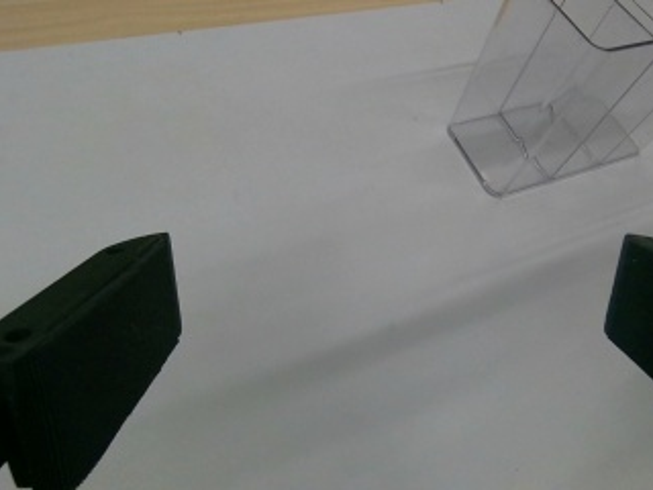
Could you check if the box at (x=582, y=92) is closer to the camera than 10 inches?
Yes.
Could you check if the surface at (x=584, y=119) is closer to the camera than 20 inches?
Yes.
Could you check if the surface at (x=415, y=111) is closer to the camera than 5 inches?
No.
